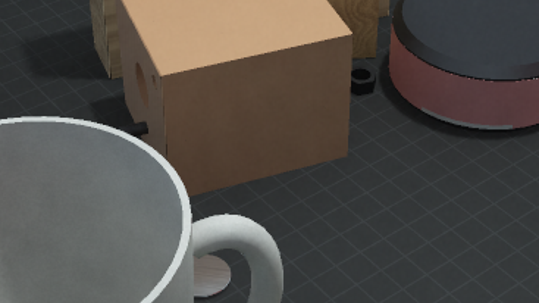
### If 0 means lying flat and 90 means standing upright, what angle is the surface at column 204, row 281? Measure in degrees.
0 degrees.

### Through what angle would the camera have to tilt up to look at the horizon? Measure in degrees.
40 degrees.

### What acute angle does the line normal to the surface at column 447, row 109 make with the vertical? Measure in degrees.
90 degrees.

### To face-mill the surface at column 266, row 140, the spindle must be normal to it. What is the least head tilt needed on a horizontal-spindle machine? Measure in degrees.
0 degrees.

